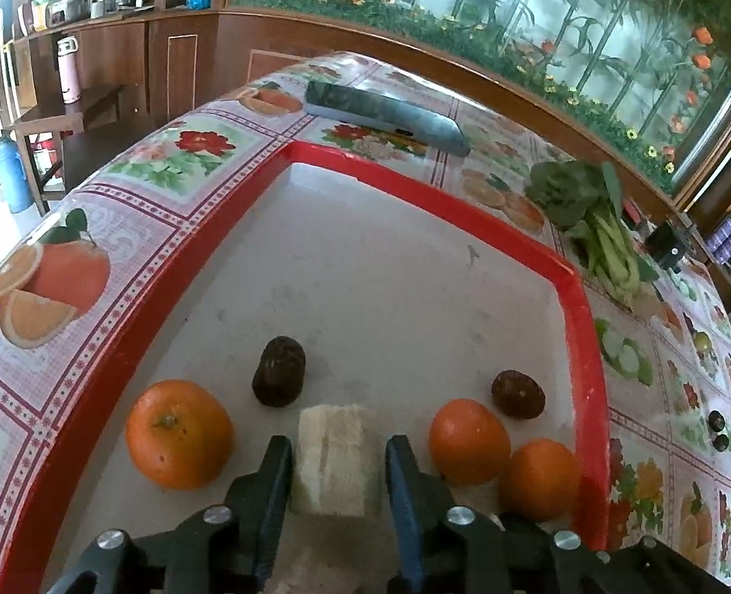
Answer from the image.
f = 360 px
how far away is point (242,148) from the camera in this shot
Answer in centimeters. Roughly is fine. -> 23cm from the camera.
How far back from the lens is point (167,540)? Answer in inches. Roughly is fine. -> It's about 2in away.
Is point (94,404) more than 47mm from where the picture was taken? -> yes
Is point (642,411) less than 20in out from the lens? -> yes
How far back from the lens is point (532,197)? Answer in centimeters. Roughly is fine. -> I'd say 33cm.
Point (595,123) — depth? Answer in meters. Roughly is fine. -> Somewhere near 0.97m.
